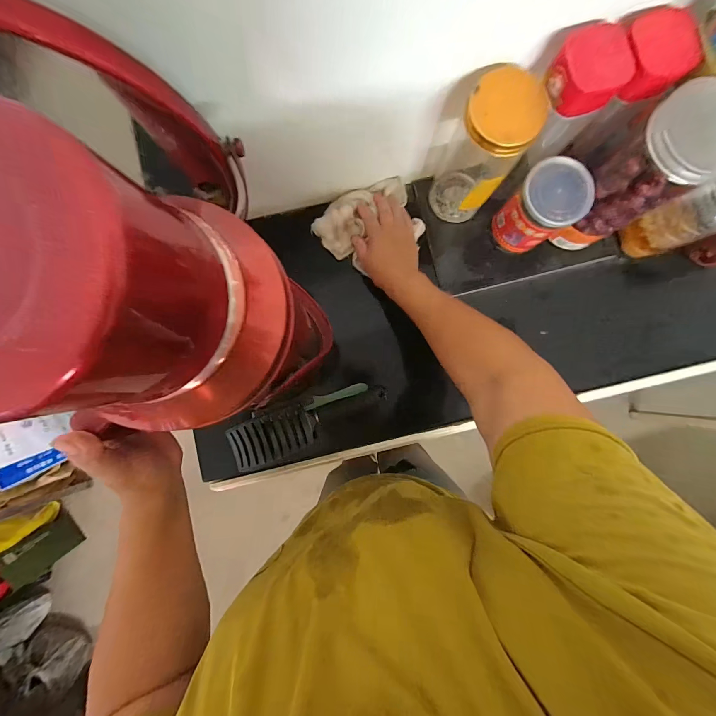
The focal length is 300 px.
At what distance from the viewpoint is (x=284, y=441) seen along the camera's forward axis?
452 millimetres

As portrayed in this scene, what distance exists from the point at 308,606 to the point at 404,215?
0.509m

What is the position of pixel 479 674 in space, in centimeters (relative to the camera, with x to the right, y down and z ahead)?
(6.0, 15.5, 14.9)

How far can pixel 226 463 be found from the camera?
491 millimetres

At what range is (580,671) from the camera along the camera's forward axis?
0.133 metres

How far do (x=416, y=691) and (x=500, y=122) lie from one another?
47.1 centimetres

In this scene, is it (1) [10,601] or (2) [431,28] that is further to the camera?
(1) [10,601]

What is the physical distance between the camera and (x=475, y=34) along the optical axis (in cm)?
43.2

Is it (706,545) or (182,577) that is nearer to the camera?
(706,545)

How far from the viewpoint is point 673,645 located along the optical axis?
0.398ft

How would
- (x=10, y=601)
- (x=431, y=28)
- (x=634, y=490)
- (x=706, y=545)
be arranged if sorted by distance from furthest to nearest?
(x=10, y=601) → (x=431, y=28) → (x=634, y=490) → (x=706, y=545)

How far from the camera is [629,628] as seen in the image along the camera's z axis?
0.131 metres

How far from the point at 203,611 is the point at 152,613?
0.200 feet

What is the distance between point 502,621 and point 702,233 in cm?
56.9

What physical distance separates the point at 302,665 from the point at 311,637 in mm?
15

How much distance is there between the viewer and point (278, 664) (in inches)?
7.81

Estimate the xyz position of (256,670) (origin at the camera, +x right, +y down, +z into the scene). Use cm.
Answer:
(-6.6, 20.4, 19.9)

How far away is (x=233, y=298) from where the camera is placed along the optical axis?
6.55 inches

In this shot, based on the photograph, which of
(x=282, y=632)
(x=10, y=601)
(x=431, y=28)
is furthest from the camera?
(x=10, y=601)

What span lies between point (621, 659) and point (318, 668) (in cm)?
16.3

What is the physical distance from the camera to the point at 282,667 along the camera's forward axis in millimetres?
196

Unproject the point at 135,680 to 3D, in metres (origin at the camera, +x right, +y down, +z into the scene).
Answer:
(-0.192, 0.278, 0.262)

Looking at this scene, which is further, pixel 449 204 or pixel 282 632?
pixel 449 204
